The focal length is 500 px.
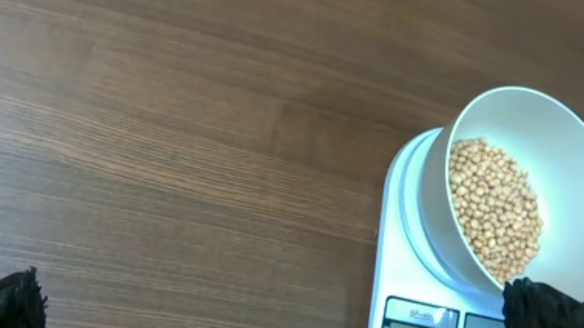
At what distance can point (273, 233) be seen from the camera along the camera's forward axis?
39.8 cm

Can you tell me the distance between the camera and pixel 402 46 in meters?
0.49

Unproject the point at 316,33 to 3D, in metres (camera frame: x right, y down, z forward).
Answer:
(0.023, -0.123, 0.462)

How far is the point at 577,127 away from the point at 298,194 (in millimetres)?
232

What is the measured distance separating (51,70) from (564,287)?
0.42m

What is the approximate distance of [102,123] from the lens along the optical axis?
375 mm

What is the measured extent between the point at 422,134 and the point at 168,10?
9.66 inches

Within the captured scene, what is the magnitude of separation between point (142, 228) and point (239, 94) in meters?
0.13

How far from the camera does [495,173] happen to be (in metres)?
0.43

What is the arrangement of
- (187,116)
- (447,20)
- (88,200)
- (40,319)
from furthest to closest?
(447,20) > (187,116) > (88,200) > (40,319)

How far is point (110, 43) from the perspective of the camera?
392mm

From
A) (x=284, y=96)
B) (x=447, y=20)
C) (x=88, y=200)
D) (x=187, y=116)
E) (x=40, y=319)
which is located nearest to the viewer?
(x=40, y=319)

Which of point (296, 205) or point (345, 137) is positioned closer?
point (296, 205)

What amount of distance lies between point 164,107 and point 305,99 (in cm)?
12.3

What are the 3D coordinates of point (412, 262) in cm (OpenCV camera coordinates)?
(9.6, 7.8, 40.6)

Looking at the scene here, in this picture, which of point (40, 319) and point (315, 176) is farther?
point (315, 176)

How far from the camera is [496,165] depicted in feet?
1.42

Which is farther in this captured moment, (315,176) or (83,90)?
(315,176)

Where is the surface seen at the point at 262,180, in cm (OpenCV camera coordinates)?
(-2.4, 1.3, 40.6)

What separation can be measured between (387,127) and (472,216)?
11.0cm

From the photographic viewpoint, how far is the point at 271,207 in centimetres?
40.3

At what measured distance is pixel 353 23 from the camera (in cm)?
48.0

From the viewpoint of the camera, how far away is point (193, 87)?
407 mm
